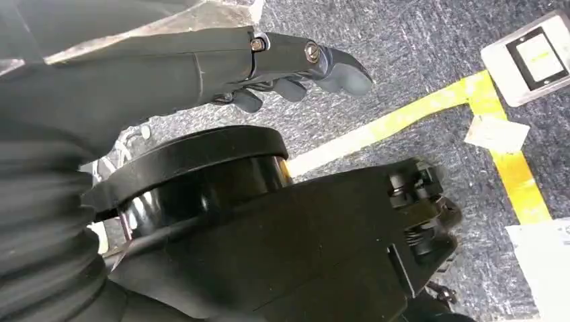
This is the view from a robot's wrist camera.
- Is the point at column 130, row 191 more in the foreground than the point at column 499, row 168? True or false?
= True
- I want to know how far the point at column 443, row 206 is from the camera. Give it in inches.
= 6.2
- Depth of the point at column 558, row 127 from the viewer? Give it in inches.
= 10.1
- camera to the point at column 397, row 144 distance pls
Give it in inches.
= 13.3
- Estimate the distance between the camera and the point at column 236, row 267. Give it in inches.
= 4.1
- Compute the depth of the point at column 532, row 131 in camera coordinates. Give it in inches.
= 10.5
